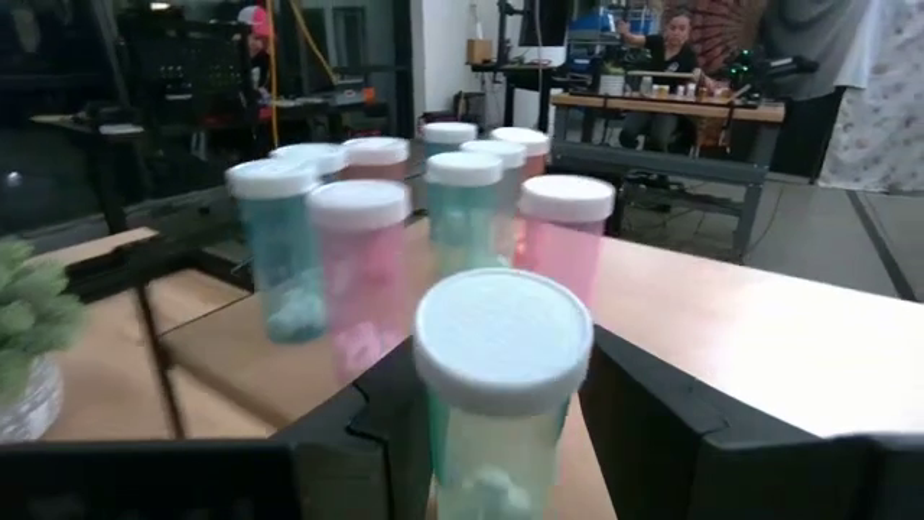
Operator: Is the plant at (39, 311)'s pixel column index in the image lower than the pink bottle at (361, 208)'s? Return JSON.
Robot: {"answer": "yes"}
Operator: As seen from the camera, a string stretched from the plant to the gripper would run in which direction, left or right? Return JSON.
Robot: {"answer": "right"}
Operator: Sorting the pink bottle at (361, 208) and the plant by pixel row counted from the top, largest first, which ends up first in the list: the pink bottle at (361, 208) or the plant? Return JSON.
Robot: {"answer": "the plant"}
